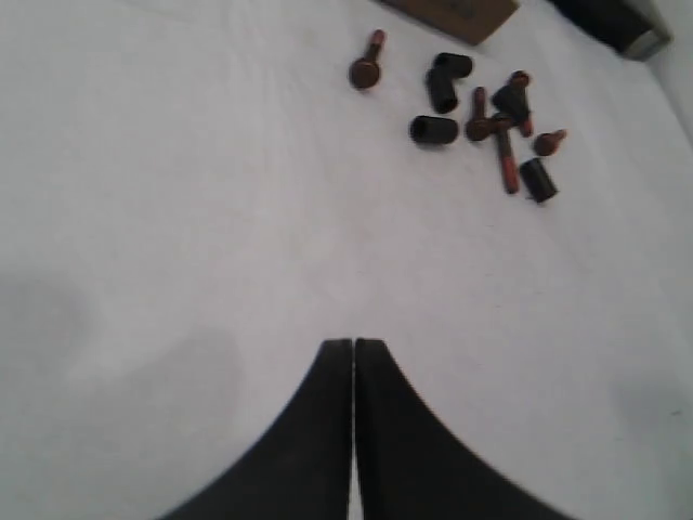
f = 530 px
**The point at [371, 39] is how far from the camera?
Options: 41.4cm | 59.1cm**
41.4cm

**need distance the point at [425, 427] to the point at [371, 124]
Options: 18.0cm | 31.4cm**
31.4cm

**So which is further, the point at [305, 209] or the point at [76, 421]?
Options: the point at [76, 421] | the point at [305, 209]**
the point at [305, 209]

